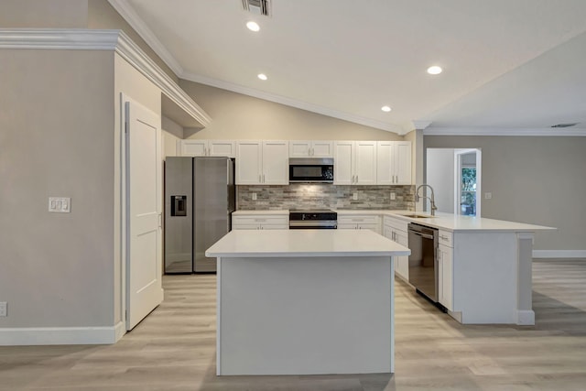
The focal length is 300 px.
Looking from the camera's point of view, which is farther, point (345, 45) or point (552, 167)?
point (552, 167)

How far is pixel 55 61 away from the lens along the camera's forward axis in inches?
95.2

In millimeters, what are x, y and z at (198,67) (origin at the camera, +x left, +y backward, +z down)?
(1495, -4668, -2023)

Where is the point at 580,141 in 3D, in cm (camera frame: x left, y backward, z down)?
(-519, -535, -98)

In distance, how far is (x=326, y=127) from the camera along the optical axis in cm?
522

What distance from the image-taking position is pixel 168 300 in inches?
133

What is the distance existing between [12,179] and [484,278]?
4183 millimetres

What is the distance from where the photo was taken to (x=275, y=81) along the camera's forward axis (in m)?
4.50

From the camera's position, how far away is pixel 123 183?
2.55m

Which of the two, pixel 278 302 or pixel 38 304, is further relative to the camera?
pixel 38 304

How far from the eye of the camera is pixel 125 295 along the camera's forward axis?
8.46 feet

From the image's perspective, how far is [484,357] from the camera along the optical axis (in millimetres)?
2209

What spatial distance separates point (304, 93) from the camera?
184 inches

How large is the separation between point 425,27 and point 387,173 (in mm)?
2815

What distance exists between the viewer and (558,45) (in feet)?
7.64

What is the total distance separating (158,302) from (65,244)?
1.17 meters

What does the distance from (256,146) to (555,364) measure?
425 centimetres

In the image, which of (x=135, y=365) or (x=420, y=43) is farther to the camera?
(x=420, y=43)

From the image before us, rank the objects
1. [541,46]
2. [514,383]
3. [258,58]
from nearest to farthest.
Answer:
[514,383]
[541,46]
[258,58]

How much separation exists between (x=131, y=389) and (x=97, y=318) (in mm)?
851

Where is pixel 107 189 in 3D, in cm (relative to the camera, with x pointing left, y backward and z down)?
(153, -244, -5)

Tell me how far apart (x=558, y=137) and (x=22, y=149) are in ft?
25.0

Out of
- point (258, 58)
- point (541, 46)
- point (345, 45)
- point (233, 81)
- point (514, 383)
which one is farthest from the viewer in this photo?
point (233, 81)
